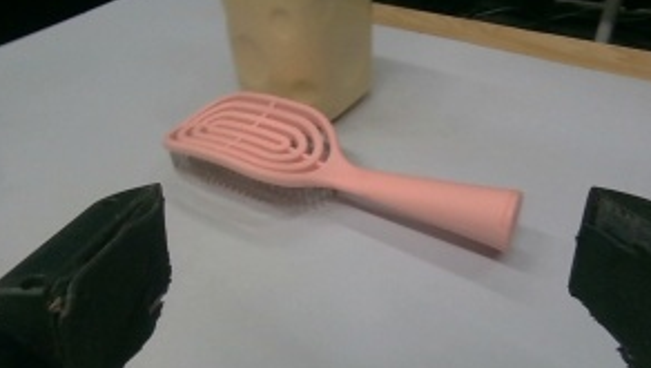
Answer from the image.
Along the camera's viewing axis, pixel x=36, y=181 is 334 mm out.
Along the camera's viewing axis, pixel x=569, y=313 is 222 mm out.
Along the camera's viewing axis, pixel x=422, y=299 is 234 mm out.
Along the camera's viewing axis, pixel x=462, y=61 is 416 mm out.
Along the camera's viewing axis, pixel x=23, y=45 is 532 mm out.
Along the camera's viewing axis, pixel x=299, y=163 is 280 mm out.
Straight-line distance, pixel x=422, y=299 to pixel x=23, y=45: 529 mm.
Pixel x=125, y=320 appears at a camera distance of 75 mm.
